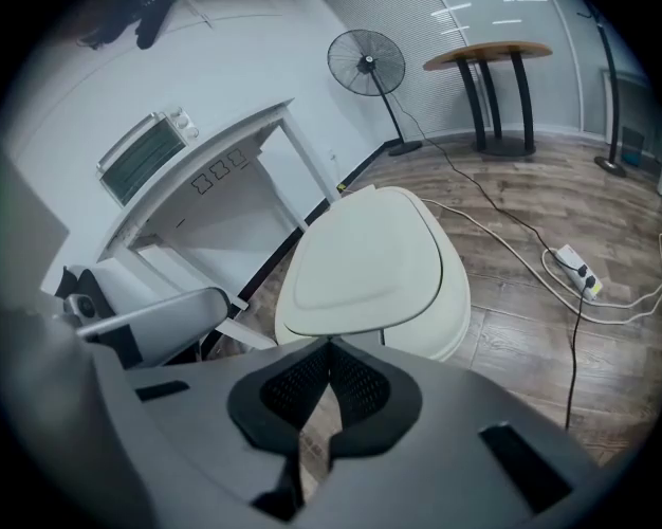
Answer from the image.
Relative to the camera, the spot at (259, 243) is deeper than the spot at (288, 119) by 58 cm.
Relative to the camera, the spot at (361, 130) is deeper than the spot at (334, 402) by 109 cm.
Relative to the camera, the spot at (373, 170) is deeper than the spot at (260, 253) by 38 cm.
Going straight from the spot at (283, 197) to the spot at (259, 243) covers 37 cm.
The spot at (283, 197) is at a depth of 106 cm.
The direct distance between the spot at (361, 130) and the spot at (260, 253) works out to 174 cm.
